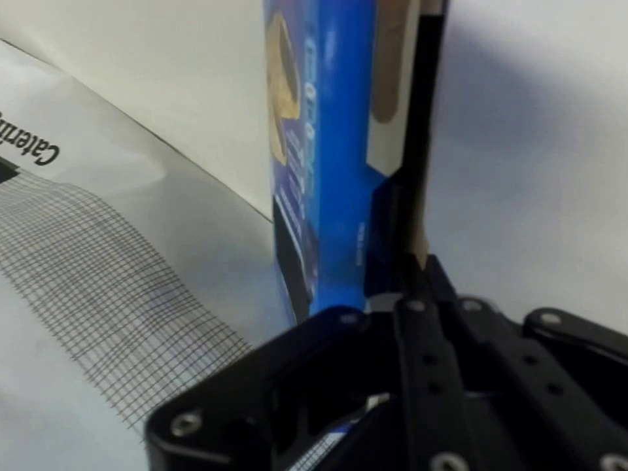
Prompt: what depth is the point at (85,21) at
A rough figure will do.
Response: Approximately 40 cm.

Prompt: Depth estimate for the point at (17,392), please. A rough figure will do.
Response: Depth: 24 cm.

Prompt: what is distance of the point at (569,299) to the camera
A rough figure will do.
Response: 25 cm.

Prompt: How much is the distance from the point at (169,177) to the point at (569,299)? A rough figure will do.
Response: It comes to 27 cm.

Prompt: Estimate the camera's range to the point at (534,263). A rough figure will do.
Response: It's 25 cm away.

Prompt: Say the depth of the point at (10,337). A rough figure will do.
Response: Roughly 25 cm from the viewpoint.

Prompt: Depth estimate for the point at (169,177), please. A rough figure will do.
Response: Maybe 35 cm.

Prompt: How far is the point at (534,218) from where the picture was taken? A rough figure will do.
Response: That's 24 cm.

